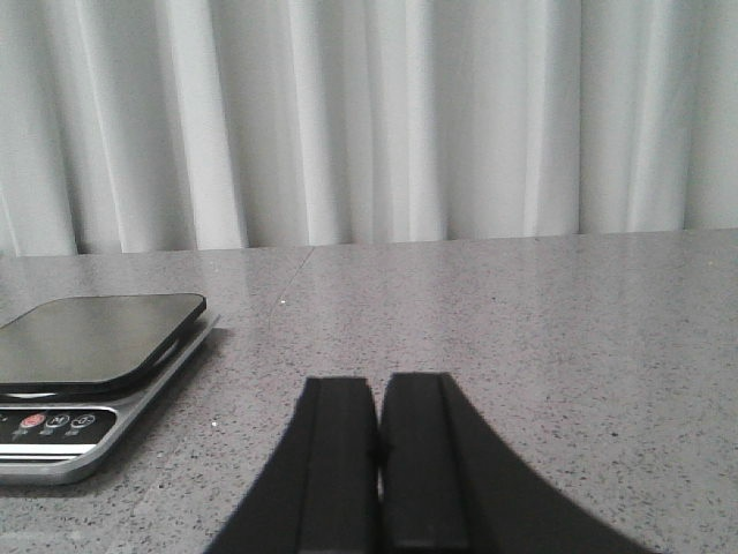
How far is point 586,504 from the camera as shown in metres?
0.256

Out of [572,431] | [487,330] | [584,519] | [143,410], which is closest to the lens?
[584,519]

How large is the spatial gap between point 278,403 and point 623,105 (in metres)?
0.541

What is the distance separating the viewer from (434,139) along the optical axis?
0.683m

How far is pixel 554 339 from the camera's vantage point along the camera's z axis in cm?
42.0

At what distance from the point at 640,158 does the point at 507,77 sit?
0.181m

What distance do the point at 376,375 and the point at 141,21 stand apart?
0.560m

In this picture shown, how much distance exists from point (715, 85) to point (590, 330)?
0.401m

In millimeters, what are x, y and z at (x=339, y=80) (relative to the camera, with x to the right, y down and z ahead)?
(-31, -220, 683)

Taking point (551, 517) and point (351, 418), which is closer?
point (551, 517)

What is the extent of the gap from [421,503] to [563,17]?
2.194ft

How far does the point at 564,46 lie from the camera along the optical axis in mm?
641

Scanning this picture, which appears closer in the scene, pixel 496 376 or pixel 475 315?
pixel 496 376

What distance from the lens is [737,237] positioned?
64.3 cm

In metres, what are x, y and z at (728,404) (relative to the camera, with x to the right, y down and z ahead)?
(0.205, 0.080, 0.324)

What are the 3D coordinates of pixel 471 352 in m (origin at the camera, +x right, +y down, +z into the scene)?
(0.076, 0.064, 0.408)

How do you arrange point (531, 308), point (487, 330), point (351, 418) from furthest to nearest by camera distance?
1. point (531, 308)
2. point (487, 330)
3. point (351, 418)

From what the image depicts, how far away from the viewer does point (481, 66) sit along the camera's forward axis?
0.667 m

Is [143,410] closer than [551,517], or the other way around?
[551,517]

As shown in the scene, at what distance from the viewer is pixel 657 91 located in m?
0.640

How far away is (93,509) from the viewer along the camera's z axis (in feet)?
0.904

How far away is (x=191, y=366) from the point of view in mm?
416

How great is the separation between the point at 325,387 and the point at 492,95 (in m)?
0.636
